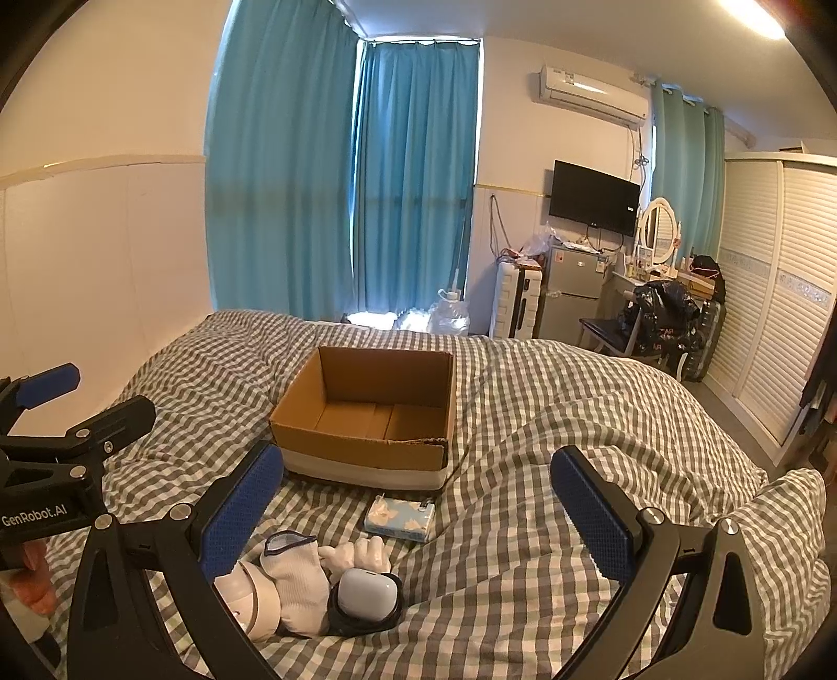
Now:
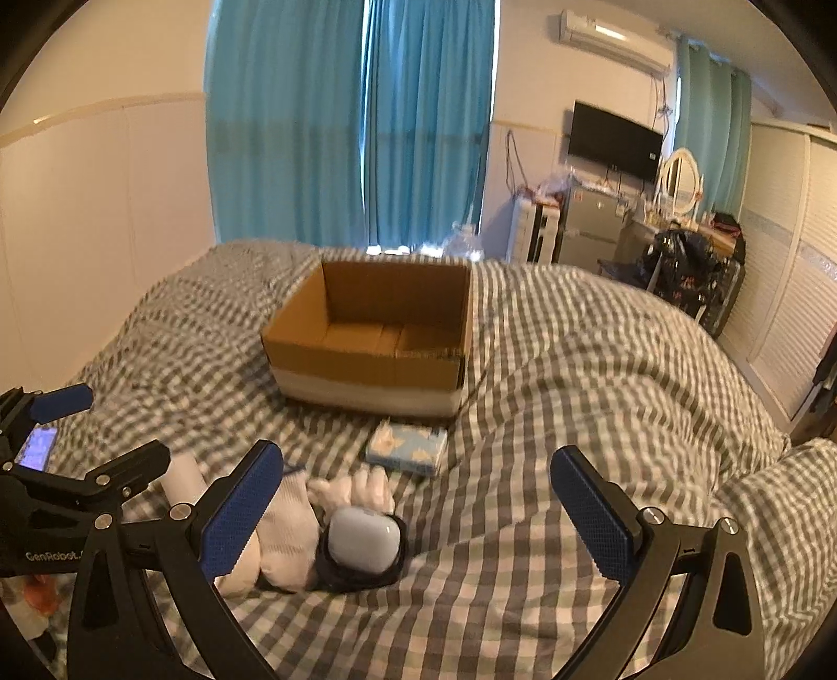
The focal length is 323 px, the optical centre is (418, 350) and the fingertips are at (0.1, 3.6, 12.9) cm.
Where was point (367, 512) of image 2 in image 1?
[368, 572]
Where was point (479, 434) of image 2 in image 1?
[463, 506]
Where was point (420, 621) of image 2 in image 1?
[416, 654]
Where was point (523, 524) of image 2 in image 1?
[496, 579]
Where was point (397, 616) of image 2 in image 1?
[397, 651]
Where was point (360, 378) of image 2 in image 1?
[357, 460]
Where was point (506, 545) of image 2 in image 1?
[482, 595]
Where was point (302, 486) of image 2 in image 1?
[314, 552]
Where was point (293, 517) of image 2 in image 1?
[308, 577]
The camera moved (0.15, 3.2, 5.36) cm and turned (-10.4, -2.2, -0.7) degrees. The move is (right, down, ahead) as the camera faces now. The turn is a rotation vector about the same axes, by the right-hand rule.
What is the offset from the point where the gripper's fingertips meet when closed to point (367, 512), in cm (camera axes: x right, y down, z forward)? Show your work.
In image 1: (368, 572)
Lens distortion: too large to triangulate
Estimated depth ~ 20.1 cm
Right of the camera ~ -3.5 cm
Down from the camera ~ 11.2 cm
Offset = (right, down, depth) - fingertips = (-3.5, 11.2, 20.1) - (0.1, 3.6, 12.9) = (-3.6, 7.6, 7.2) cm
Between the fingers? no
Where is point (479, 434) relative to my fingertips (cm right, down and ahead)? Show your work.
In image 1: (463, 506)
Lens distortion: small
Corrected for the turn = (463, 506) rotated by (10.4, 2.2, 0.7) degrees = (471, 440)
Parallax in x = 471 - 479 = -8 px, too small to triangulate
Estimated depth ~ 32.8 cm
Right of the camera ~ 6.5 cm
Down from the camera ~ 8.9 cm
Offset = (right, down, depth) - fingertips = (6.5, 8.9, 32.8) - (0.1, 3.6, 12.9) = (6.4, 5.3, 19.9) cm
Between the fingers? no
